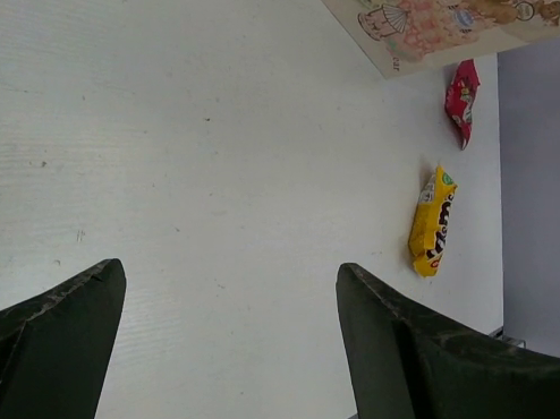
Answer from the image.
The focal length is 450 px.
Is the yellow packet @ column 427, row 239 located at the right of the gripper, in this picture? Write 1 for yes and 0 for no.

1

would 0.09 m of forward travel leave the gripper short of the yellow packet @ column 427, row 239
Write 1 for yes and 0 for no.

1

